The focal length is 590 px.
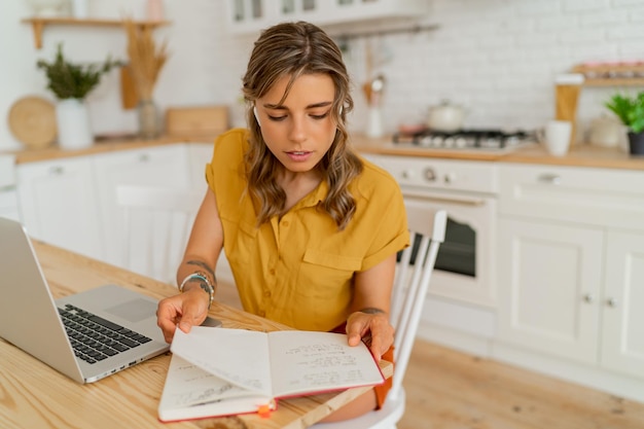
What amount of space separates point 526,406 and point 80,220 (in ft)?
8.28

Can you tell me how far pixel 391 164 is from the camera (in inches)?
112

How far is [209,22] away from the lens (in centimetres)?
427

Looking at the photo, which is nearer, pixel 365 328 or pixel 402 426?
pixel 365 328

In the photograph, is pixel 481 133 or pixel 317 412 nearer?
pixel 317 412

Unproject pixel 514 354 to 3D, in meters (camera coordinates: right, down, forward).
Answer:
(0.87, 0.63, 2.68)

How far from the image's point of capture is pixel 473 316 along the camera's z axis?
2748 millimetres

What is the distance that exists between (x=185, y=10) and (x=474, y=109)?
233cm

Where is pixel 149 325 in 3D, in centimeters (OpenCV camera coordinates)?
(-33, 21, 113)

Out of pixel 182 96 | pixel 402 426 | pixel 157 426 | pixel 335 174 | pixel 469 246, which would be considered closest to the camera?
pixel 157 426

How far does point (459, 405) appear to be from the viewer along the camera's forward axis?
2.36 metres

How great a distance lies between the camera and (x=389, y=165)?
2.85m

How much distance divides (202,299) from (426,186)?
5.86ft

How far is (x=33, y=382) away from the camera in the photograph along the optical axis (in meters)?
0.93

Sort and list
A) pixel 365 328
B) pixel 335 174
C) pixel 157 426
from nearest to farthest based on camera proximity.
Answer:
pixel 157 426, pixel 365 328, pixel 335 174

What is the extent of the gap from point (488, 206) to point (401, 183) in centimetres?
44

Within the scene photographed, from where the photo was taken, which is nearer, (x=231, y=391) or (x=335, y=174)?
(x=231, y=391)

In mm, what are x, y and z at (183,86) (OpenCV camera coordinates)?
(-1037, -956, 4441)

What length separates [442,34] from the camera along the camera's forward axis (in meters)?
3.19

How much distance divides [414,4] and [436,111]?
583mm

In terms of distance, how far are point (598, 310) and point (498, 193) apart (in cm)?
61

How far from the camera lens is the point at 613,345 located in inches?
91.6

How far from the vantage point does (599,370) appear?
2436 millimetres
